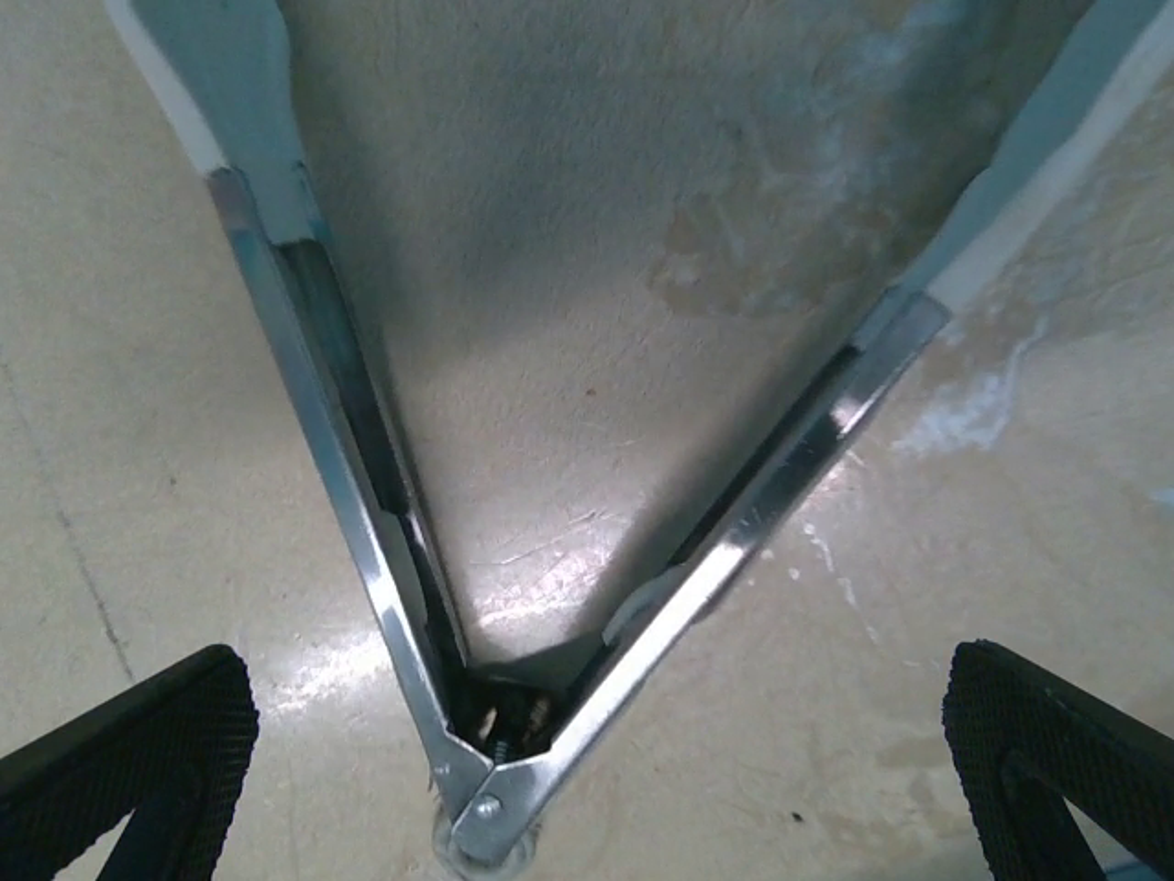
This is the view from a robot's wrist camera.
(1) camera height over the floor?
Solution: 133 mm
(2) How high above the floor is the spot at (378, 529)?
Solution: 18 mm
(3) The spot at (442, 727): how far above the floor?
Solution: 17 mm
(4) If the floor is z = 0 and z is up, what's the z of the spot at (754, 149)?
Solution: 0 mm
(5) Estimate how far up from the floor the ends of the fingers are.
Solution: 51 mm
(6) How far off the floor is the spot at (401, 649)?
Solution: 18 mm
